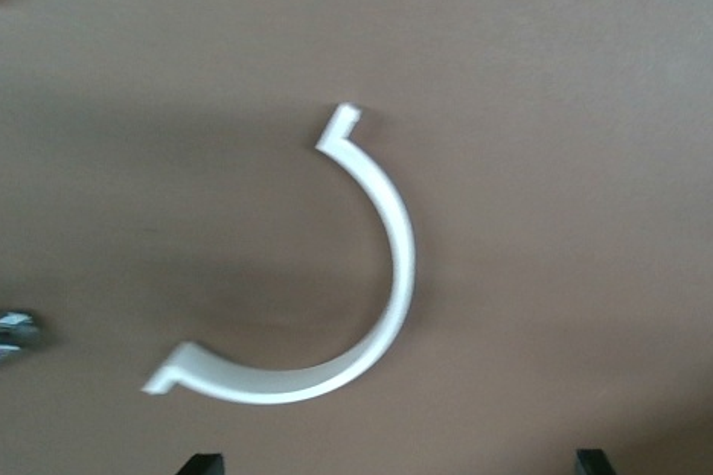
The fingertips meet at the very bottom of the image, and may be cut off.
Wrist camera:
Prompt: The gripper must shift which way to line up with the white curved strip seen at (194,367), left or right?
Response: Left.

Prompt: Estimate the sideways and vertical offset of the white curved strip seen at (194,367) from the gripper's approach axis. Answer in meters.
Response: Left: 0.128 meters; down: 0.023 meters.

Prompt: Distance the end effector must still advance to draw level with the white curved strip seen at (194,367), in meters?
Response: 0.164 meters.

